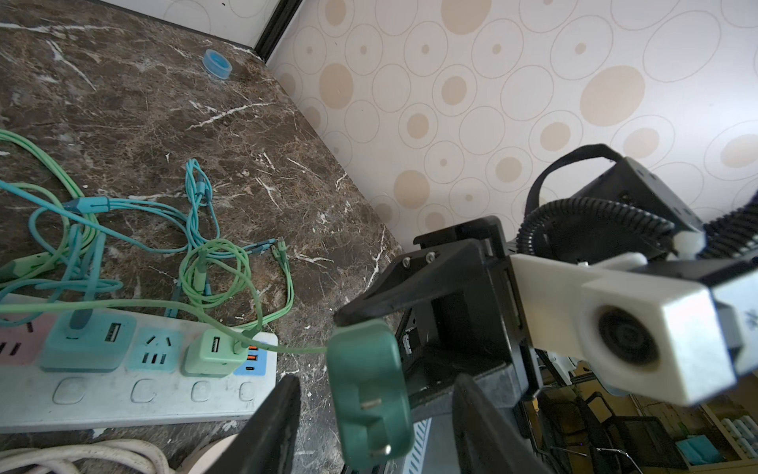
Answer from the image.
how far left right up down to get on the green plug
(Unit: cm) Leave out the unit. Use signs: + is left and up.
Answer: 0.2, 0.5
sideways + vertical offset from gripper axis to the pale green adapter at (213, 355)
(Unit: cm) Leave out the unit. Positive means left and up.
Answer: 13.3, -9.3
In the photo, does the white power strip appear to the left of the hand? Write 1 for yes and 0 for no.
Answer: 1
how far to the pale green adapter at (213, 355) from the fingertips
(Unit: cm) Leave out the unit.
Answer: 18.8
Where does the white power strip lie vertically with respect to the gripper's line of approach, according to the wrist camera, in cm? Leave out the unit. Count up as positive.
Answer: -10.9
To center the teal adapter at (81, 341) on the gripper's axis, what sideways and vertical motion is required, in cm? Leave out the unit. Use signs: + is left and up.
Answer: 18.7, -4.4
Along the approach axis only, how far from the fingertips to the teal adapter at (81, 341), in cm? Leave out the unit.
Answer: 6.5
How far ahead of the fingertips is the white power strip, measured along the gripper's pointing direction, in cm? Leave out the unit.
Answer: 6.7
